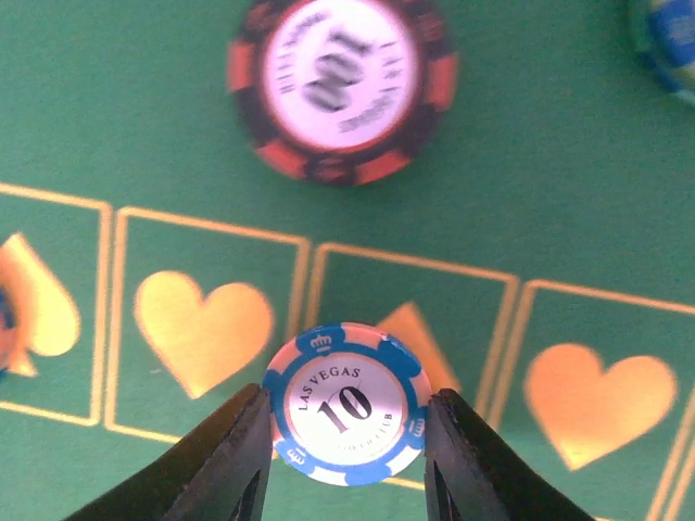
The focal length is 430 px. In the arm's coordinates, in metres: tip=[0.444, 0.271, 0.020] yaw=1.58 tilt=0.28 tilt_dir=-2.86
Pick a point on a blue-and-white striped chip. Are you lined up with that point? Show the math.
Blue-and-white striped chip: pixel (351, 391)
Where the gripper would land: (352, 410)
Offset right in the image: about 0.000 m
Offset up in the image: about 0.007 m
Image right, in the arm's axes = (cos(yaw), sin(yaw)) = (cos(1.58), sin(1.58)) = (-0.009, 1.000)
Image up, in the arm's axes = (-sin(yaw), cos(yaw)) = (-1.000, -0.009)
Move = offset right * image right + offset up * image up = 0.000 * (-0.009, 1.000) + 0.007 * (-1.000, -0.009) = (-0.007, 0.000) m
Goal = tip + move = (0.444, 0.271) + (-0.007, 0.000) = (0.437, 0.271) m
Length of the move = sqrt((-0.007)^2 + 0.000^2) = 0.007 m
Lined up (within 0.02 m)? 0.007 < 0.02, so yes
